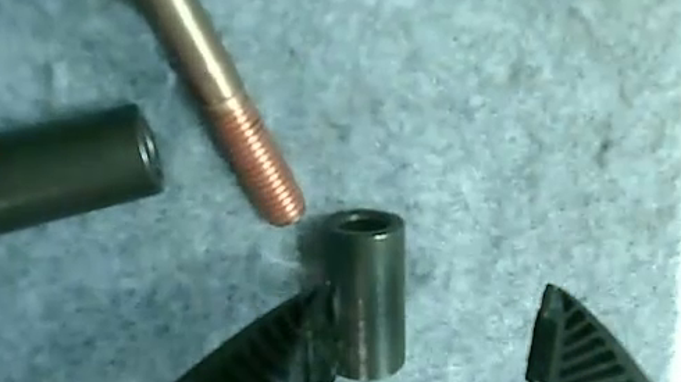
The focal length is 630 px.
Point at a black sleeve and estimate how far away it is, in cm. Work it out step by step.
Location: (367, 295)
Opposite edges: (363, 209), (363, 381)
Span in pixels = 381 − 209 = 172 px
Physical span ≈ 3.8 cm
Distance = focal length × physical span / span in pixels = 630 × 3.8 / 172 = 13.9 cm
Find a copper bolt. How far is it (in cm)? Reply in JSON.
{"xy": [182, 20], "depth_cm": 11.2}
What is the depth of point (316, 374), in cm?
11.5
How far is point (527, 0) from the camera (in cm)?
14.2
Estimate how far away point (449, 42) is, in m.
0.14
